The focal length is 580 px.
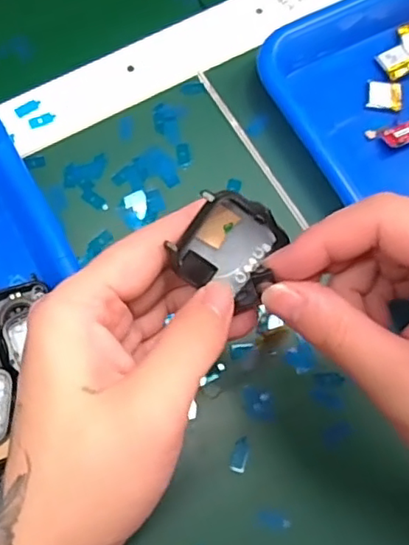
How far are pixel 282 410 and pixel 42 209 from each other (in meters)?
0.171

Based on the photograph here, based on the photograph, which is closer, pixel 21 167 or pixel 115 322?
pixel 115 322

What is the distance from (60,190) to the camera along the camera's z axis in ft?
1.125

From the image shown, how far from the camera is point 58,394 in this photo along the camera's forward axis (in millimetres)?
182

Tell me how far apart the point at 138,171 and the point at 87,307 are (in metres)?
0.177

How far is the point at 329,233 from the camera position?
0.674 feet

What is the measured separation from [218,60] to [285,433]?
0.236m

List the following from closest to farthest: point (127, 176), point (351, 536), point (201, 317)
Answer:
point (201, 317), point (351, 536), point (127, 176)

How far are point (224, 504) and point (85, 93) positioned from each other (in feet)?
0.844

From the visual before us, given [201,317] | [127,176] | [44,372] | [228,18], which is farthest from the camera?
[228,18]

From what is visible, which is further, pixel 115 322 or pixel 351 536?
pixel 351 536

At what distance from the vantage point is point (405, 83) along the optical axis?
1.259 ft

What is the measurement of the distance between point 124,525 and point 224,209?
0.116 meters

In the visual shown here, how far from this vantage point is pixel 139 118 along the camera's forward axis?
36.5 cm

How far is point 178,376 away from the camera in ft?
0.626

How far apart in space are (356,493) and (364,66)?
0.856 feet

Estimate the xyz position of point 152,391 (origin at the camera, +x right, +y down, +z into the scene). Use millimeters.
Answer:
(-17, 38, 184)

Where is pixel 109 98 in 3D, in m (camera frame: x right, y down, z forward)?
(-0.061, -0.110, 0.365)

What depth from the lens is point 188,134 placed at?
363 millimetres

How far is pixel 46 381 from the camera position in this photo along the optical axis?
0.185 meters

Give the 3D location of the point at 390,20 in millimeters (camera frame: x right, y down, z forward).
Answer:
(120, -165, 393)

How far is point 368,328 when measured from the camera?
0.210m

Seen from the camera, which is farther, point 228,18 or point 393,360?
point 228,18
